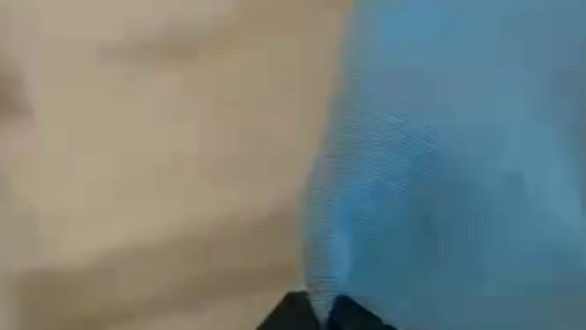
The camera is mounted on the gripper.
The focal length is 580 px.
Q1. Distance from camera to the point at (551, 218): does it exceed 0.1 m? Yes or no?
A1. yes

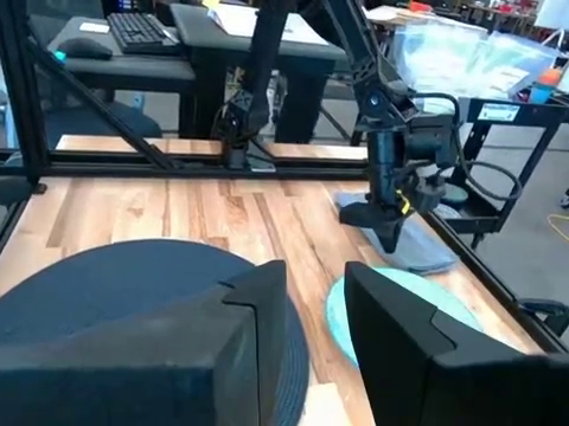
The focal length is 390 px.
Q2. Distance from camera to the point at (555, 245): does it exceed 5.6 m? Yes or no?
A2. no

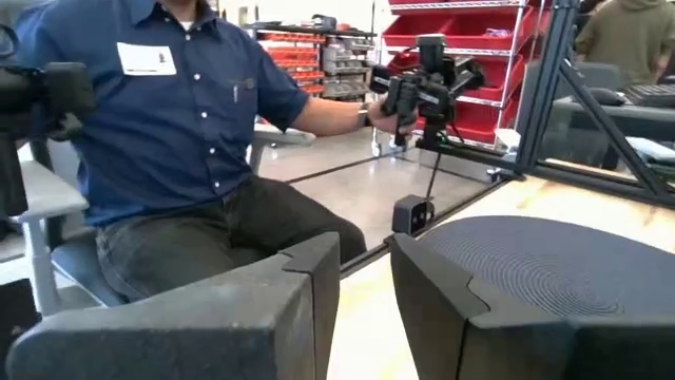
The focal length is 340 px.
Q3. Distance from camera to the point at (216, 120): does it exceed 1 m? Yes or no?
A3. no

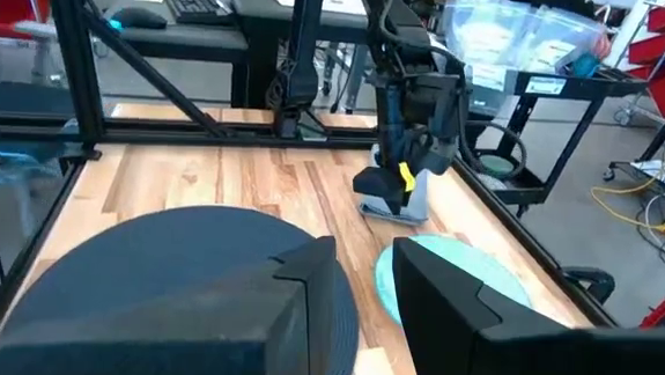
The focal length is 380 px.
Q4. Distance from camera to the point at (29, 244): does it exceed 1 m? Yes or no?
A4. no

